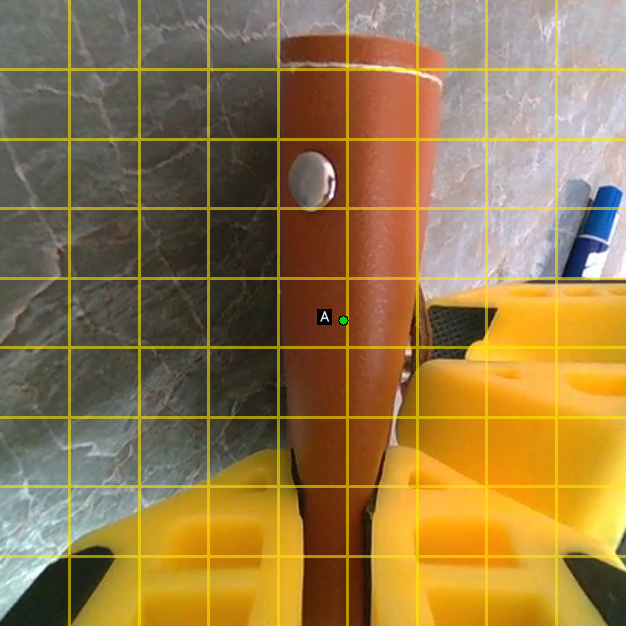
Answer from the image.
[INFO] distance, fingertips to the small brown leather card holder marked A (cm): 3.8
